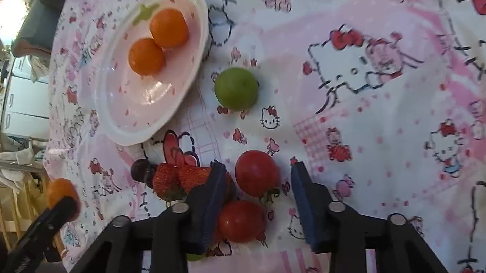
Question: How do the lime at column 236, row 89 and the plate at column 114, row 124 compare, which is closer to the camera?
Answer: The lime.

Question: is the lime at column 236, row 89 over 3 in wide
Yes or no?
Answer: No.

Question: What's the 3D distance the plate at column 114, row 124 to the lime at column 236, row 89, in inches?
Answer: 6.8 in.

